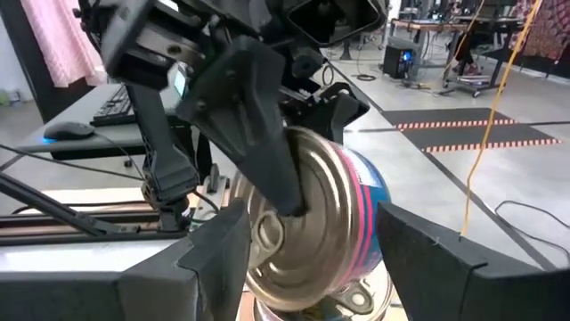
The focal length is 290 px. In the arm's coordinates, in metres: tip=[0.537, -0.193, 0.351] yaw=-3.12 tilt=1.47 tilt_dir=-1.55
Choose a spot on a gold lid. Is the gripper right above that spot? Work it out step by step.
Gold lid: pixel (312, 224)
Going straight down, the gripper lands at: (309, 291)
Error right in the picture ≈ 0.000 m
Error up in the picture ≈ 0.017 m
Picture right, in the arm's axes = (cos(yaw), sin(yaw)) = (cos(-3.12), sin(-3.12)) = (-1.000, -0.022)
Picture up, in the arm's axes = (-sin(yaw), cos(yaw)) = (0.022, -1.000)
Move = error right * picture right + error up * picture up = 0.000 * (-1.000, -0.022) + 0.017 * (0.022, -1.000) = (0.000, -0.017) m
New position = tip + move = (0.537, -0.193) + (0.000, -0.017) = (0.537, -0.210) m
Length of the move = sqrt(0.000^2 + (-0.017)^2) = 0.017 m
Lined up (within 0.02 m)? 0.017 < 0.02, so yes
